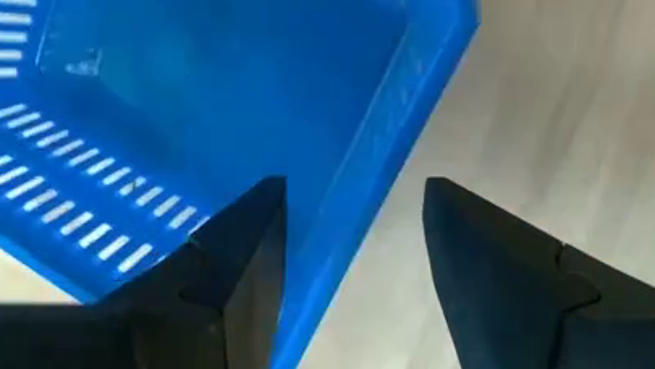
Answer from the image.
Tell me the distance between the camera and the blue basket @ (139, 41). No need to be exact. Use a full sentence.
As far as I can tell, the blue basket is 19 cm from the camera.
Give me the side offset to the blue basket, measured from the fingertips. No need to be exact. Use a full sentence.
The arm's lateral step to align the jaws with the blue basket is 7 cm to the left.
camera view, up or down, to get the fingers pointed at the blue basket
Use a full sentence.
For the jaws to point directly at the blue basket, the camera frame direction is up.
